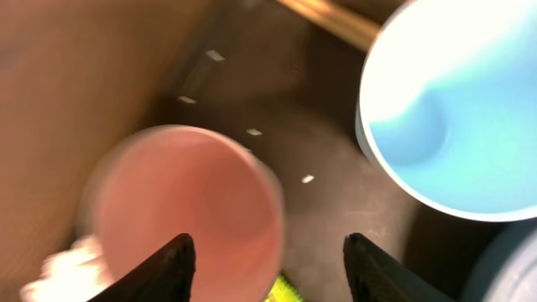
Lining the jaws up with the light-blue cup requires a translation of 10.3 cm right and 2.0 cm up.
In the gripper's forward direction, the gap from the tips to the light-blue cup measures 7.8 cm.
